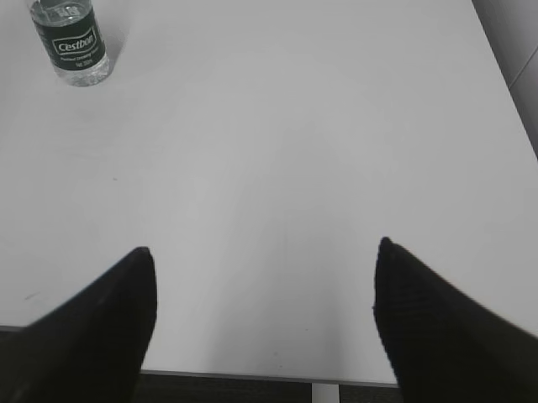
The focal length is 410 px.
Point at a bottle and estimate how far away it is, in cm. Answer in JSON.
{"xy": [69, 39], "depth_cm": 40.2}
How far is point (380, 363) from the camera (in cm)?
31.5
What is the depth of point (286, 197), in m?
0.39
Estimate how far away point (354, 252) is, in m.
0.37
